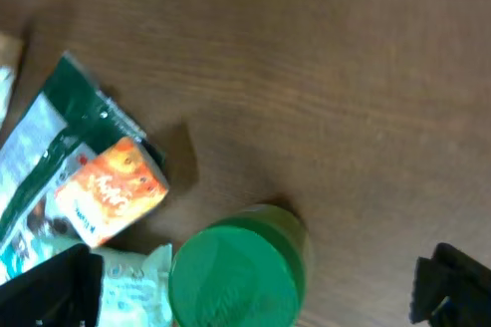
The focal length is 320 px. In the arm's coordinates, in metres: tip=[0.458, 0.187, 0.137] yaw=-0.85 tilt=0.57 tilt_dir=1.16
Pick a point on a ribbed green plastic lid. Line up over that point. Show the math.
Ribbed green plastic lid: pixel (237, 273)
Going straight down, the gripper lands at: (280, 227)
Offset right in the picture: about -0.018 m
Offset up in the picture: about -0.020 m
Picture right, in the arm's axes = (cos(yaw), sin(yaw)) = (cos(-0.85), sin(-0.85)) = (0.660, -0.751)
Picture up, in the arm's axes = (-sin(yaw), cos(yaw)) = (0.751, 0.660)
Move = offset right * picture right + offset up * picture up = -0.018 * (0.660, -0.751) + (-0.020) * (0.751, 0.660) = (-0.027, 0.000) m
New position = tip + move = (0.458, 0.187) + (-0.027, 0.000) = (0.431, 0.187) m
Distance to move = sqrt((-0.027)^2 + 0.000^2) = 0.027 m
Lined up already (within 0.02 m)? 0.027 >= 0.02, so no
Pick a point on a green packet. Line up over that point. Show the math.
Green packet: pixel (73, 123)
Going straight down, the gripper lands at: (280, 227)
Offset right in the picture: about -0.189 m
Offset up in the picture: about 0.070 m
Picture right, in the arm's axes = (cos(yaw), sin(yaw)) = (cos(-0.85), sin(-0.85)) = (0.660, -0.751)
Picture up, in the arm's axes = (-sin(yaw), cos(yaw)) = (0.751, 0.660)
Move = offset right * picture right + offset up * picture up = -0.189 * (0.660, -0.751) + 0.070 * (0.751, 0.660) = (-0.072, 0.188) m
New position = tip + move = (0.458, 0.187) + (-0.072, 0.188) = (0.386, 0.375) m
Distance to move = sqrt((-0.072)^2 + 0.188^2) = 0.201 m
Lined up already (within 0.02 m)? 0.201 >= 0.02, so no
